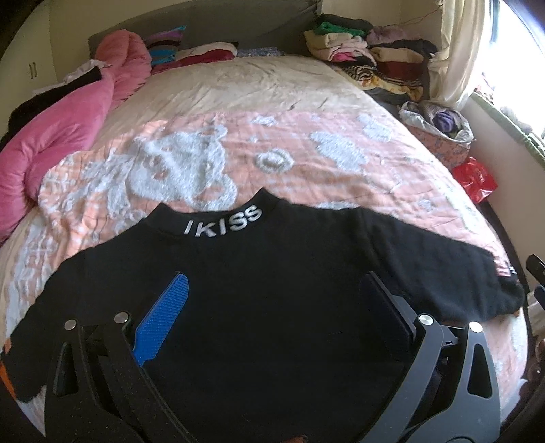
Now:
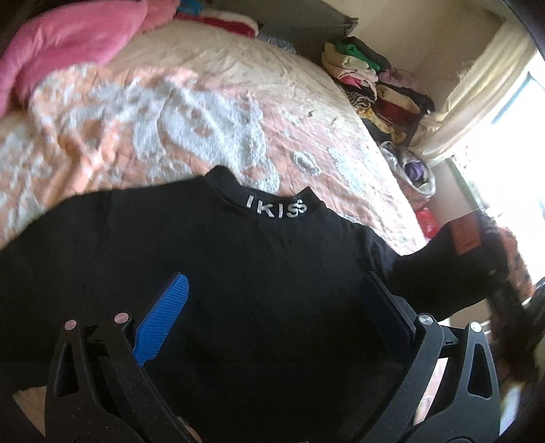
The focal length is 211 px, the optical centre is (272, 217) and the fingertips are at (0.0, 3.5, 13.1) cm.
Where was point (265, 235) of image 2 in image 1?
[207, 258]
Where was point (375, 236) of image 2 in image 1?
[377, 216]
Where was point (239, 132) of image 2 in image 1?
[196, 159]
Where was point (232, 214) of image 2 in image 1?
[170, 245]
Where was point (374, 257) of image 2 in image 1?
[375, 244]
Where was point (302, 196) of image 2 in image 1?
[256, 202]
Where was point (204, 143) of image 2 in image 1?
[161, 185]
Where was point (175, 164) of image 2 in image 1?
[134, 213]
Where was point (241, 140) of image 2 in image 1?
[198, 167]
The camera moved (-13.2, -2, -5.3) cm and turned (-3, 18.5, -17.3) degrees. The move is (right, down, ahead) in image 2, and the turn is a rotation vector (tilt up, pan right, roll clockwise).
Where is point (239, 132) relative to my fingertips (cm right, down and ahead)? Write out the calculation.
Same point in image 1: (196, 159)
Lens distortion: small
With the camera's turn undone = (196, 159) rotated by (3, -18.5, 17.3) degrees = (133, 99)
Shift in x = 133 − 239 = -106 px
Pixels from centre = 133 − 272 = -139 px
Depth = (focal length × move right − pixels from centre × move ahead) / shift = (211 × (-13.2) − (-139) × (-5.3)) / (-106) = (-2785.2 − 736.7) / (-106) = -3521.9 / (-106) = 33.2 cm
Right of the camera ≈ -5.6 cm
Down from the camera ≈ -14.4 cm
Offset = (right, down, depth) − fingertips = (-5.6, -14.4, 33.2) − (0.0, 3.5, 13.1) = (-5.6, -17.9, 20.1) cm
Would the fingertips close on that exact spot? no
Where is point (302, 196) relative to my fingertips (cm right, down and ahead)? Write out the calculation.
Same point in image 1: (256, 202)
Lens distortion: small
With the camera's turn undone = (256, 202) rotated by (3, -18.5, 17.3) degrees = (192, 174)
Shift in x = 192 − 302 = -110 px
Pixels from centre = 192 − 272 = -80 px
Depth = (focal length × move right − pixels from centre × move ahead) / shift = (211 × (-13.2) − (-80) × (-5.3)) / (-110) = (-2785.2 − 424) / (-110) = -3209.2 / (-110) = 29.2 cm
Right of the camera = (x − centre x) × depth / focal length = (302 − 272) × 29.2 / 211 = 4.2 cm
Down from the camera = (y − centre y) × depth / focal length = (196 − 217) × 29.2 / 211 = -2.9 cm
Offset = (right, down, depth) − fingertips = (4.2, -2.9, 29.2) − (0.0, 3.5, 13.1) = (4.2, -6.4, 16.1) cm
Would the fingertips close on that exact spot? no
